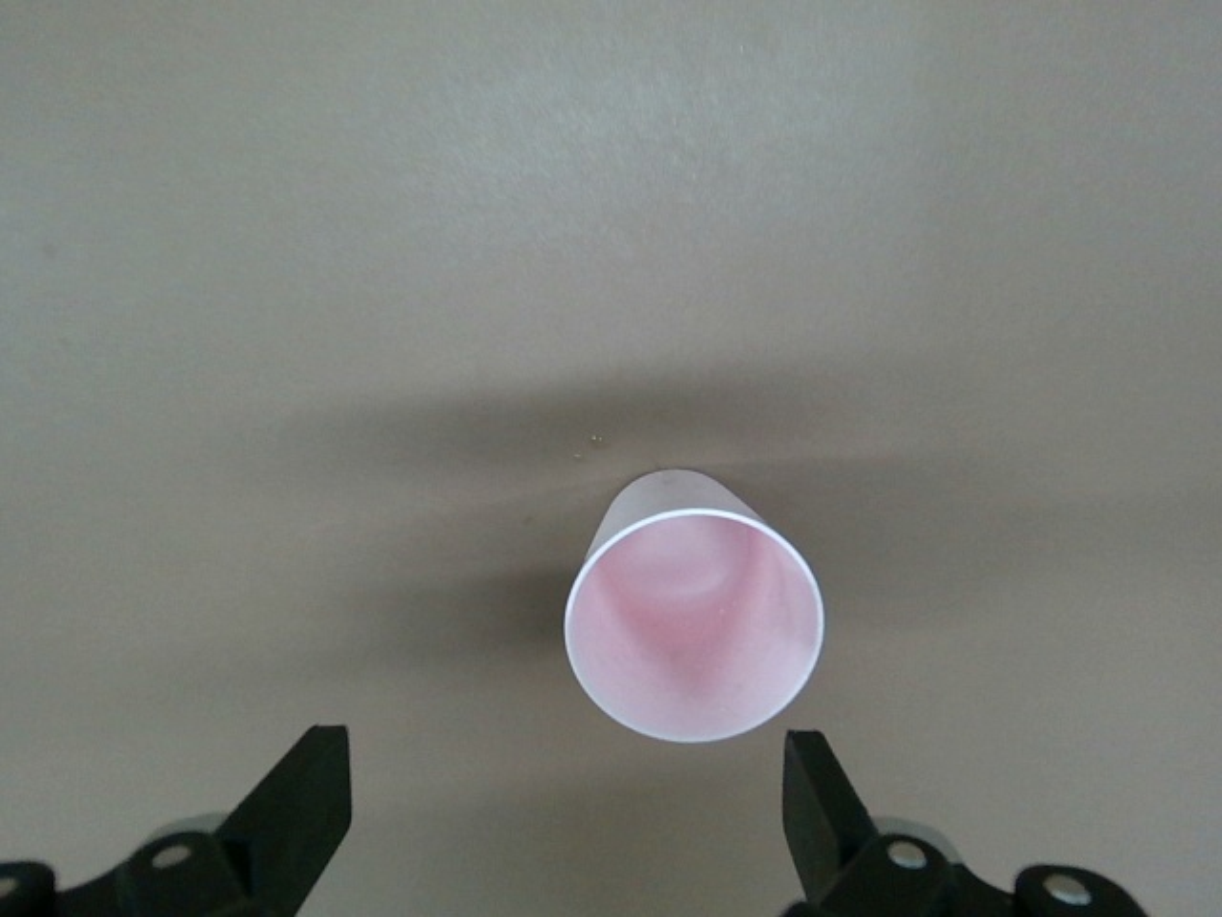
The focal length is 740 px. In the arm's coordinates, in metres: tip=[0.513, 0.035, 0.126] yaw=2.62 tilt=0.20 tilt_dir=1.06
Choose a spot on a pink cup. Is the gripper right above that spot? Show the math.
Pink cup: at (694, 619)
Where the gripper would land: (582, 607)
Error right in the picture ≈ 0.041 m
Error up in the picture ≈ -0.033 m
Picture right, in the arm's axes = (cos(yaw), sin(yaw)) = (cos(2.62), sin(2.62)) = (-0.867, 0.498)
Picture up, in the arm's axes = (-sin(yaw), cos(yaw)) = (-0.498, -0.867)
Move = error right · picture right + error up · picture up = 0.041 · (-0.867, 0.498) + (-0.033) · (-0.498, -0.867) = (-0.019, 0.049) m
Goal = tip + move = (0.513, 0.035) + (-0.019, 0.049) = (0.494, 0.084) m
Distance to move = √((-0.019)² + 0.049²) = 0.053 m
Lined up (within 0.02 m)? 0.053 ≥ 0.02, so no
